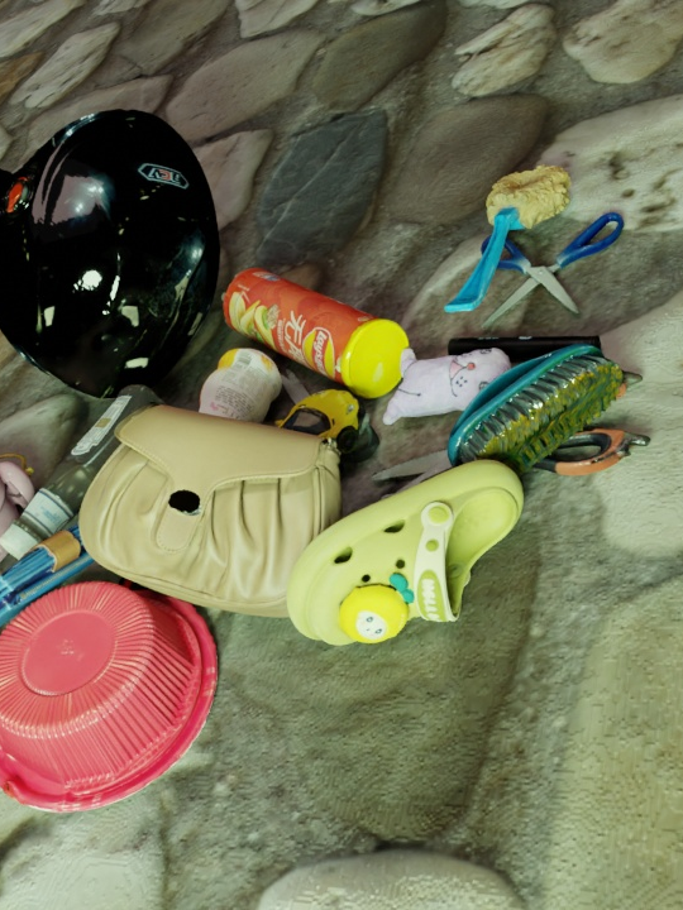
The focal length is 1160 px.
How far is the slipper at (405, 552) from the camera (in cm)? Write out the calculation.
Opposite edges: (287, 610), (523, 504)
Actual size across the view ≈ 18.0 cm
Size in pixels = √((523 - 287)² + (610 - 504)²) = 259 px
Depth = focal length × actual size / size in pixels = 1160 × 18.0 / 259 = 80.6 cm
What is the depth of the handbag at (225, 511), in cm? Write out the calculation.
Opposite edges: (101, 468), (337, 519)
Actual size across the view ≈ 18.5 cm
Size in pixels = √((337 - 101)² + (519 - 468)²) = 241 px
Depth = focal length × actual size / size in pixels = 1160 × 18.5 / 241 = 89.0 cm
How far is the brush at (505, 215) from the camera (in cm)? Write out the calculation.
Opposite edges: (567, 172), (444, 309)
Actual size across the view ≈ 16.6 cm
Size in pixels = √((567 - 444)² + (309 - 172)²) = 184 px
Depth = focal length × actual size / size in pixels = 1160 × 16.6 / 184 = 104.7 cm
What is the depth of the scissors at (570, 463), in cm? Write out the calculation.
Opposite edges: (375, 483), (642, 378)
Actual size across the view ≈ 22.2 cm
Size in pixels = √((642 - 375)² + (483 - 378)²) = 287 px
Depth = focal length × actual size / size in pixels = 1160 × 22.2 / 287 = 89.7 cm
